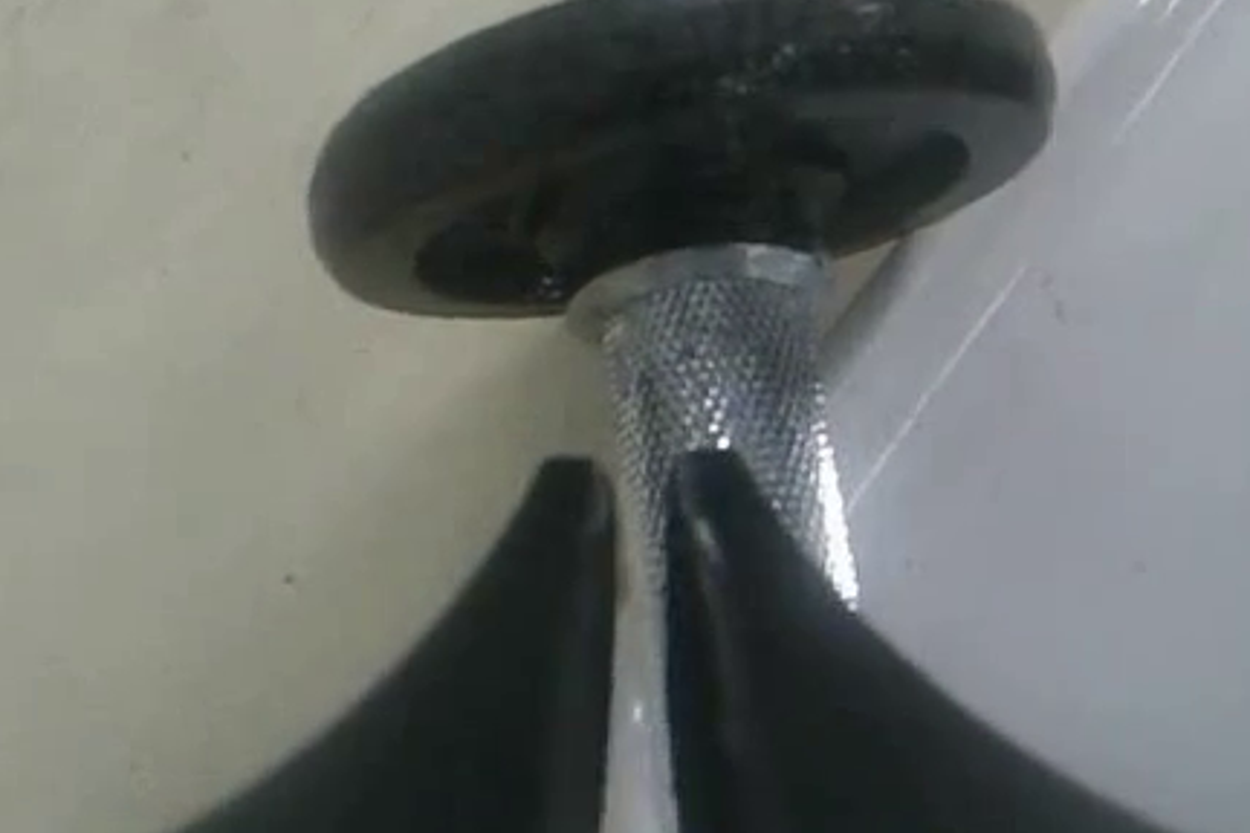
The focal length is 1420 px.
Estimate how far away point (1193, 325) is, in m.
0.201
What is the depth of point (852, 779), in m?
0.072
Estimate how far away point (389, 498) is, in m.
0.216
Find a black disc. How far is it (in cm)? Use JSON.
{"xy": [808, 102], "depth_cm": 13.4}
